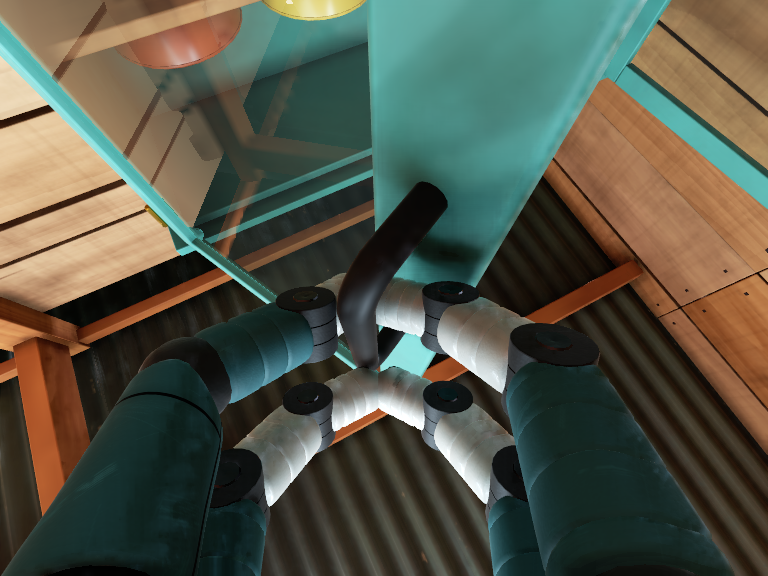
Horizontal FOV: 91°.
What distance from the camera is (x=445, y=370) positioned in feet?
3.60

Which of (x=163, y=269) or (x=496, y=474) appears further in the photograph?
(x=163, y=269)

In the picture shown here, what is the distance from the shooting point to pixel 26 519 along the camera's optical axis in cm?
104.1

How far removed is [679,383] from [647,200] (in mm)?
572

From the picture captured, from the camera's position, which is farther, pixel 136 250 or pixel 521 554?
pixel 136 250

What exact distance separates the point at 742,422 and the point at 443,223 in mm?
1519

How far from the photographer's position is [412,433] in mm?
1108

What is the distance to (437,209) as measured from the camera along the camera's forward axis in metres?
0.09

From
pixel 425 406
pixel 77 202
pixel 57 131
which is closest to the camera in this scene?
pixel 425 406

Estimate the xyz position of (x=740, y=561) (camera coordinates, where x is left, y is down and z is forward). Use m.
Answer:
(-0.934, 0.717, 0.997)

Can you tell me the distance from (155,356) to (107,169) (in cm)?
92.2

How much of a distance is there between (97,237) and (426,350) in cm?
101.4

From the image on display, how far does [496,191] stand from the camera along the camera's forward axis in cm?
8.0

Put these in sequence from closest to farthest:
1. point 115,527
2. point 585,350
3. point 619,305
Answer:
point 115,527 → point 585,350 → point 619,305

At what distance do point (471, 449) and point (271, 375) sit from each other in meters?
0.06

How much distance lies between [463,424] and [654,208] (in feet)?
4.12

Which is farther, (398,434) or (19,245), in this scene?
(398,434)

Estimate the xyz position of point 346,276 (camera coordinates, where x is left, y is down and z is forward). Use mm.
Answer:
(9, -3, 88)

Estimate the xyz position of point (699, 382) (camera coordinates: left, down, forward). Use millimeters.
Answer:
(-966, 289, 1165)

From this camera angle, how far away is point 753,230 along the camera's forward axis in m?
0.88

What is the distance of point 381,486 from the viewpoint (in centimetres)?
106.1

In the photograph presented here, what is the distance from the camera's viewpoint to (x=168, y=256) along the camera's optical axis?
109.4cm

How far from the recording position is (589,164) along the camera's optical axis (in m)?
1.23
